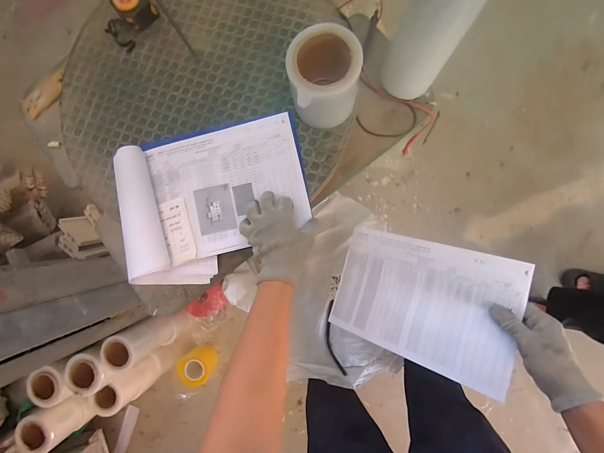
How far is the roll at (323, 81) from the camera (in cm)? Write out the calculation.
Edge pixels: (323, 22), (323, 128)
Actual size ≈ 16.9 cm
Apparent size = 128 - 22 = 106 px
Focal length ≈ 260 px
Distance from the camera = focal length · actual size / apparent size = 260 · 16.9 / 106 = 41.5 cm
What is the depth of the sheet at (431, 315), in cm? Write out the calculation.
Edge pixels: (333, 300), (515, 345)
Actual size ≈ 33.4 cm
Apparent size = √((515 - 333)² + (345 - 300)²) = 187 px
Distance from the camera = focal length · actual size / apparent size = 260 · 33.4 / 187 = 46.4 cm
